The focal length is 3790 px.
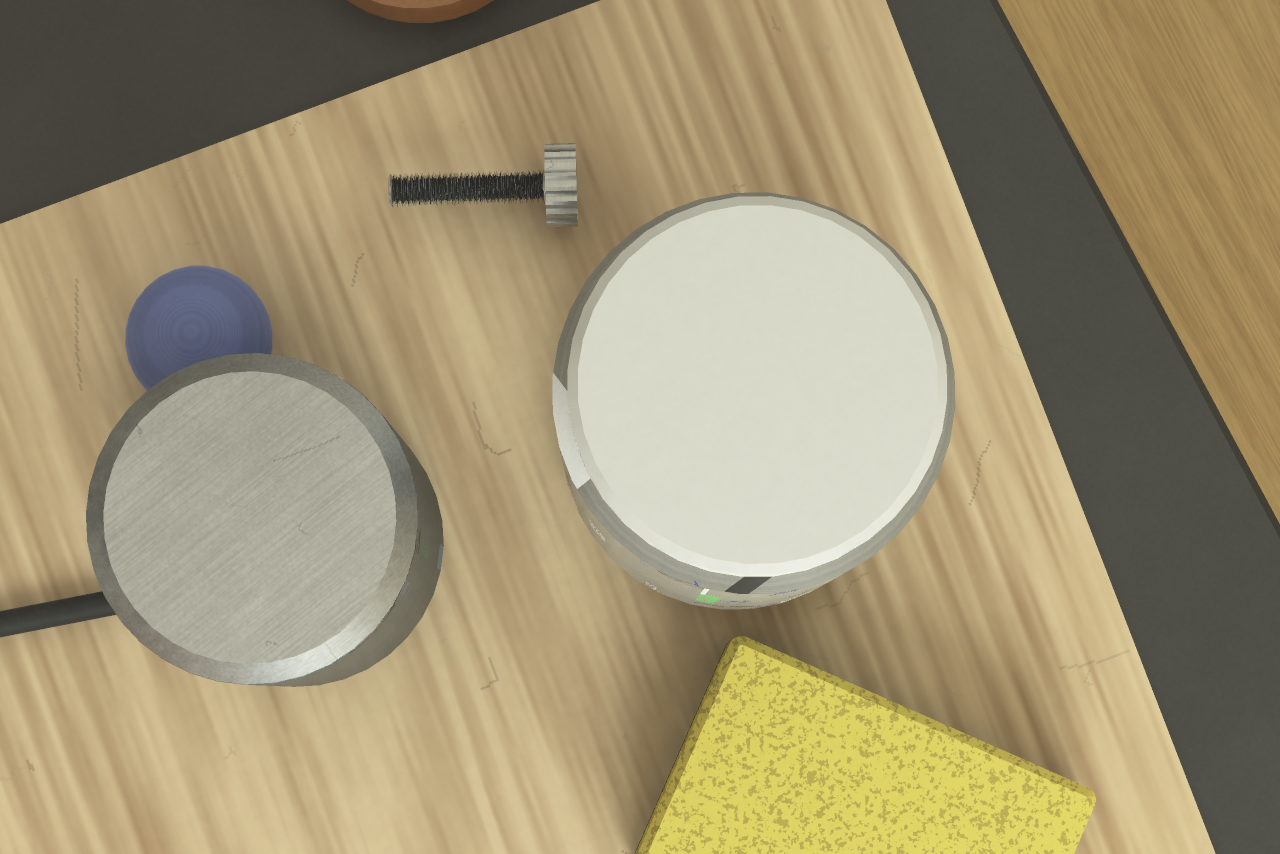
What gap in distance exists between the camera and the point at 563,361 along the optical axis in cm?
74.0

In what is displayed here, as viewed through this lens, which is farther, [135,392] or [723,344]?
[135,392]

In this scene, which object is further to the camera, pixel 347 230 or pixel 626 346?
pixel 347 230

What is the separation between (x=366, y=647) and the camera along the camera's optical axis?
778 mm

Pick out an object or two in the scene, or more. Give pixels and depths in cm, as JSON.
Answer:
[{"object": "ball", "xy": [193, 322], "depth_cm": 84.1}, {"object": "can", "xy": [263, 524], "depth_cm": 74.9}]

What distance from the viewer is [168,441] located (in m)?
0.750

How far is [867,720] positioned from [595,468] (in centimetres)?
14.2

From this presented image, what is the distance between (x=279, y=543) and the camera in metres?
0.749

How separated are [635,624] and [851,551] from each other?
0.466 feet

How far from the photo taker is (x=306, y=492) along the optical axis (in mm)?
750

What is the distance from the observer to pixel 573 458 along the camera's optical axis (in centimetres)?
73.8

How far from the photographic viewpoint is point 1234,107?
1.785 meters

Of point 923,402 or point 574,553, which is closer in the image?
point 923,402

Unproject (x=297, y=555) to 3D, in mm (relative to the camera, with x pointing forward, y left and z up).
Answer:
(749, 68, -25)

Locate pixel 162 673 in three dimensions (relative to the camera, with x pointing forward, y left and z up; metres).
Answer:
(0.869, 0.110, -0.057)

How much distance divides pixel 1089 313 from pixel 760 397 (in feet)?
0.583

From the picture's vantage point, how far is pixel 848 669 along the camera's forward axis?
2.854 feet

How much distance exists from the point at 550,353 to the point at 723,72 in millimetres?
77
